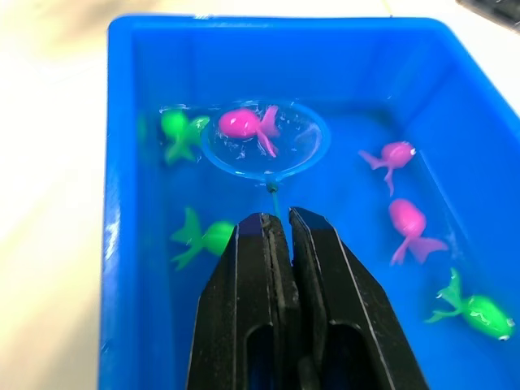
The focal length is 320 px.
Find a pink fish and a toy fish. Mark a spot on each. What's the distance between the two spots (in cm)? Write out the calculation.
Pink fish: pixel (240, 123), depth: about 18.3 cm
Toy fish: pixel (181, 132), depth: about 18.4 cm
Offset in the image plane: about 3.5 cm
Depth offset = 18.4 - 18.3 = 0.1 cm
Straight-line distance = sqrt(offset in the image plane^2 + depth offset^2) = sqrt(3.5^2 + 0.1^2) = 3.5 cm
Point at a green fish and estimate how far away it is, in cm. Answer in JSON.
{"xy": [483, 314], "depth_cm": 15.4}
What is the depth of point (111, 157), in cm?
11.7
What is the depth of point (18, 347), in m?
0.13
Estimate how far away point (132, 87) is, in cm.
13.8
